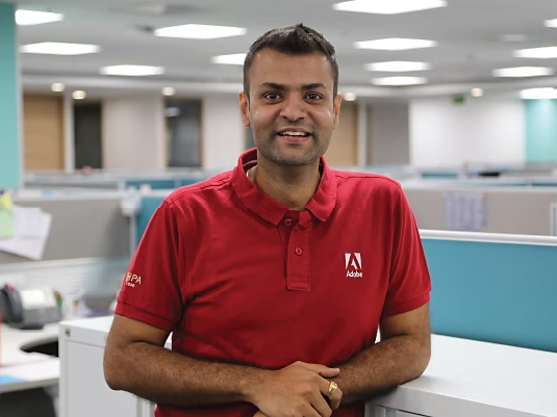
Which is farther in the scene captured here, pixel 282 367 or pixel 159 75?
pixel 159 75

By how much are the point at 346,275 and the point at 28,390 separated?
210 centimetres

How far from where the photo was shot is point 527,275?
201 cm

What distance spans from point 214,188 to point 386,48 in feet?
28.3

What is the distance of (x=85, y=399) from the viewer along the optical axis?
7.47ft

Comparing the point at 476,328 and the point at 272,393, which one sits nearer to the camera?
the point at 272,393

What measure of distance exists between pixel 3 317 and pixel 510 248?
243 cm

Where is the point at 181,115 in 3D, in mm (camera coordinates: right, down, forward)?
(-1633, -1563, 15835)

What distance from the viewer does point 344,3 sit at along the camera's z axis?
6820mm

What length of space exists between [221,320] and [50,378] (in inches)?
66.3

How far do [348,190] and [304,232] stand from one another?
0.13 metres

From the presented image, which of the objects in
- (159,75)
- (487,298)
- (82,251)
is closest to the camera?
(487,298)

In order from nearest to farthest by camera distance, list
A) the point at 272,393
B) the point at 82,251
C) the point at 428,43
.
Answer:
the point at 272,393
the point at 82,251
the point at 428,43

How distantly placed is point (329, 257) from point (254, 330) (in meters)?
0.17

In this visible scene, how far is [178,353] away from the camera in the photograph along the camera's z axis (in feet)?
5.09

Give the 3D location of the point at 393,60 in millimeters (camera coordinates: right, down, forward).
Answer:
(1418, -1830, 11566)

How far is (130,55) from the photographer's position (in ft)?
34.8

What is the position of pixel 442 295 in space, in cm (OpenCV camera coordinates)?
(39, 21, 219)

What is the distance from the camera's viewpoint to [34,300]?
3813 mm

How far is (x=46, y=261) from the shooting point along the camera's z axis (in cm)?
399

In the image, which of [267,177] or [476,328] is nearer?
[267,177]

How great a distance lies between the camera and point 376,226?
161 centimetres

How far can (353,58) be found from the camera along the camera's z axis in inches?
441
